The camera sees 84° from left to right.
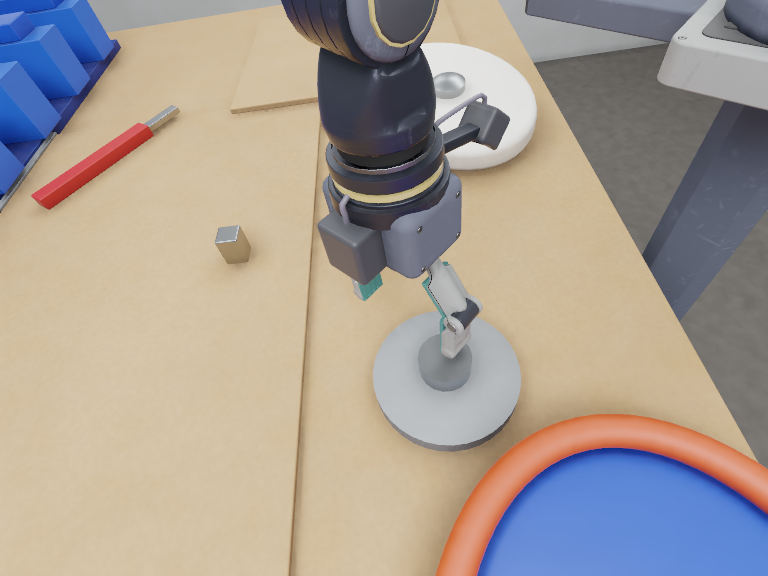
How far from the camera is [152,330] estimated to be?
42.4 centimetres

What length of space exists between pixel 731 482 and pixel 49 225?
0.726 m

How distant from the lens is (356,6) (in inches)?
5.90

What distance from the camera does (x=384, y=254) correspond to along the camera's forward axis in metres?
0.250

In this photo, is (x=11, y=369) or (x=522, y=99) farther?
(x=522, y=99)

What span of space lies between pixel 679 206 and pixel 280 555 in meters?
0.572

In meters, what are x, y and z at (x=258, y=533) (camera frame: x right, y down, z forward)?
(-0.089, 0.173, 0.303)

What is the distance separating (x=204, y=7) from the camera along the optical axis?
6.349 ft

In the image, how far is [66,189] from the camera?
0.574 meters

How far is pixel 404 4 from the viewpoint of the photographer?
0.155 m

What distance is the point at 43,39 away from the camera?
680 millimetres

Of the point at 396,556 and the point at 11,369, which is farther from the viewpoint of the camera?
the point at 11,369

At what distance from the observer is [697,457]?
0.867 feet

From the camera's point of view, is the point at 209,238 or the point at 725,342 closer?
the point at 209,238

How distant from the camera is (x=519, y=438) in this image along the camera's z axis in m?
0.328

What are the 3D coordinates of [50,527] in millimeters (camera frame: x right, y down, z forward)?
(-251, 180, 322)

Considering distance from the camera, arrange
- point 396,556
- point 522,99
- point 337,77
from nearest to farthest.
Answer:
point 337,77 < point 396,556 < point 522,99

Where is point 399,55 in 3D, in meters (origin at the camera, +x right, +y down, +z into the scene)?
(0.006, -0.094, 0.173)

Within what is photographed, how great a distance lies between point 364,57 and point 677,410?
0.335 metres

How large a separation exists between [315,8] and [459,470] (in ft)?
0.983

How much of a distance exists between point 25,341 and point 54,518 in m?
0.199

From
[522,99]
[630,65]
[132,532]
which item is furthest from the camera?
[630,65]

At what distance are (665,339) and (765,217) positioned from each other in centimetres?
151.2
